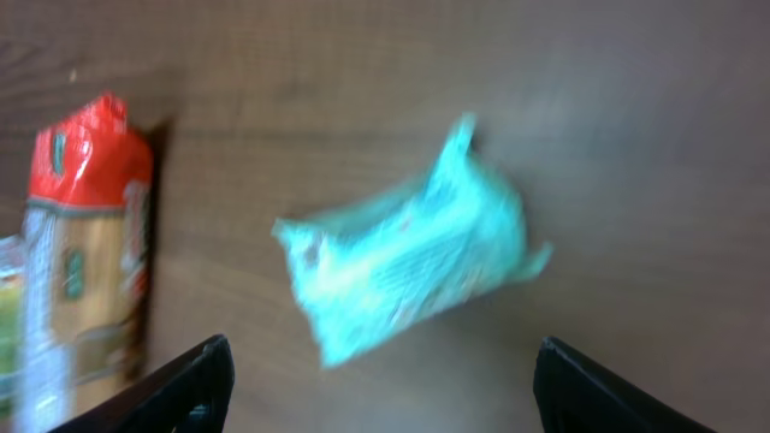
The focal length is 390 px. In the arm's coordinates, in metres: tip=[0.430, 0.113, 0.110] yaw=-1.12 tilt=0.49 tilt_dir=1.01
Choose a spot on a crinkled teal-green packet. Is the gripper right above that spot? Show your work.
Crinkled teal-green packet: at (394, 256)
Going straight down, the gripper lands at: (437, 283)
Gap right in the image ≈ -0.021 m
Gap up in the image ≈ 0.012 m
Image right, in the arm's axes = (cos(yaw), sin(yaw)) = (cos(-1.12), sin(-1.12)) = (0.436, -0.900)
Image up, in the arm's axes = (-sin(yaw), cos(yaw)) = (0.900, 0.436)
Move = gap right × image right + gap up × image up = -0.021 × (0.436, -0.900) + 0.012 × (0.900, 0.436) = (0.002, 0.024) m
New position = tip + move = (0.430, 0.113) + (0.002, 0.024) = (0.432, 0.137) m
Length of the move = √(0.002² + 0.024²) = 0.024 m
Lined up (within 0.02 m)? 0.024 ≥ 0.02, so no
